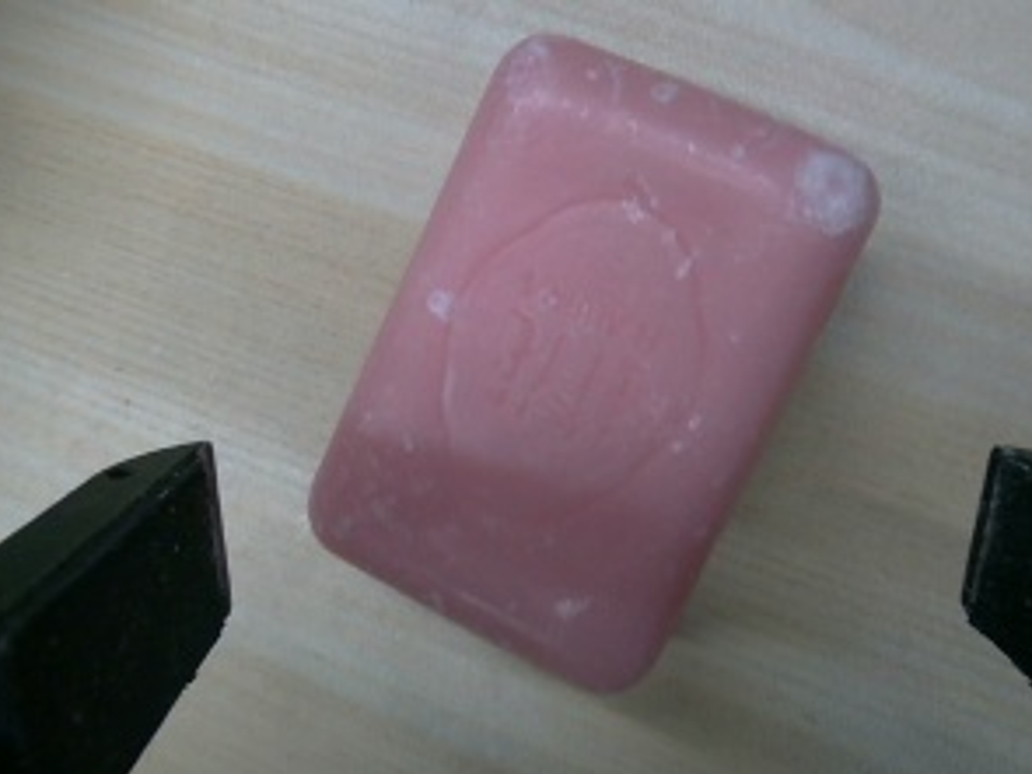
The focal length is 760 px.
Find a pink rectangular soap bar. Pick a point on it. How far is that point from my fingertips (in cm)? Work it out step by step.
Where the fingertips would meet: at (583, 464), depth: about 11.2 cm
Pink rectangular soap bar: at (652, 222), depth: about 9.2 cm
Forward = object depth - fingertip depth = 9.2 - 11.2 = -2.0 cm
Right of the fingertips: about 0.7 cm
Down from the fingertips: about -3.0 cm
Distance = sqrt(forward^2 + right^2 + down^2) = sqrt((-2.0)^2 + 0.7^2 + (-3.0)^2) = 3.7 cm
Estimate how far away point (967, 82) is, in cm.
11.2
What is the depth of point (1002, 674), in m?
0.115
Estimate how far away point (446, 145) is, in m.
0.127
